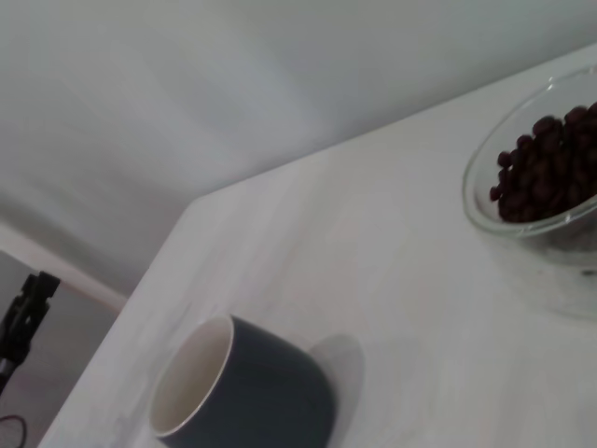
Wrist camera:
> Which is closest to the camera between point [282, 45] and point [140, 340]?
Point [282, 45], it seems.
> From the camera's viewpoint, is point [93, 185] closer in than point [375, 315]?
no
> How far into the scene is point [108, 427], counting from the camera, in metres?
It's 0.590 meters away.
